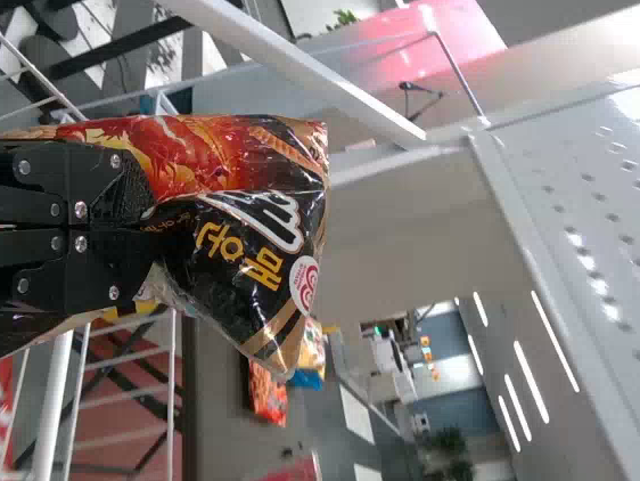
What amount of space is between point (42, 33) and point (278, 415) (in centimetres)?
182.1

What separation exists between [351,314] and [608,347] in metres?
1.780

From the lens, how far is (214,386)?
955 millimetres

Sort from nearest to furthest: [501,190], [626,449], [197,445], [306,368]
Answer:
[626,449], [501,190], [197,445], [306,368]

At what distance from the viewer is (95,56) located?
1748mm

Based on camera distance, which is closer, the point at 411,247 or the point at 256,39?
the point at 256,39

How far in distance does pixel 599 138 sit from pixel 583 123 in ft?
0.052

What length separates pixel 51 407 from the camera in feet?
1.061

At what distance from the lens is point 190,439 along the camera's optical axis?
84.8 cm

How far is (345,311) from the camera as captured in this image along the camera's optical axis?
1.978 meters

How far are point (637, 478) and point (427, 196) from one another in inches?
53.97

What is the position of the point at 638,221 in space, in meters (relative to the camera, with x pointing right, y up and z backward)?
(0.187, 0.011, -0.266)

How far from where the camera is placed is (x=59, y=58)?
1.828m

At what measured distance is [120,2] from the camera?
2.594 meters

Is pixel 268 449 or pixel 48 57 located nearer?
pixel 268 449

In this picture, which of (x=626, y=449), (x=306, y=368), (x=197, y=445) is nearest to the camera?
(x=626, y=449)

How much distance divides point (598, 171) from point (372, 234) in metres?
1.321

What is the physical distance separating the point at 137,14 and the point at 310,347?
2553 millimetres

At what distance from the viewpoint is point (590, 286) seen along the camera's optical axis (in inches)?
10.06

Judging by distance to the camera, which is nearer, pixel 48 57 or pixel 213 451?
pixel 213 451

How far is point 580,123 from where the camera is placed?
309mm

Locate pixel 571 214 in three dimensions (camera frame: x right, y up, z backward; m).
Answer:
(0.155, 0.016, -0.279)

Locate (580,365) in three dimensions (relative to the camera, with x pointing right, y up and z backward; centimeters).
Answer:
(13.6, -6.5, -23.9)
